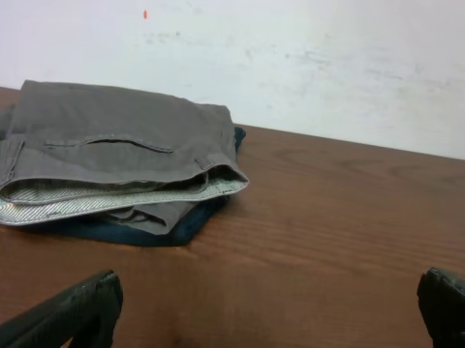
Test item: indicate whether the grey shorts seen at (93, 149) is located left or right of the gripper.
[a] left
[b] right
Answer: [a]
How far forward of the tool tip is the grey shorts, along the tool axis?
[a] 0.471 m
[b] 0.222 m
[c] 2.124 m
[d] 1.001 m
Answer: [b]
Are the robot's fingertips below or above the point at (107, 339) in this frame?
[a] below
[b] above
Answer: [b]
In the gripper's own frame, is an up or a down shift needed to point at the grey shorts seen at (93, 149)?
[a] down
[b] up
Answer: [a]
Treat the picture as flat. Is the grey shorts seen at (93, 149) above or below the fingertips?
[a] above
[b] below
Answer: [a]
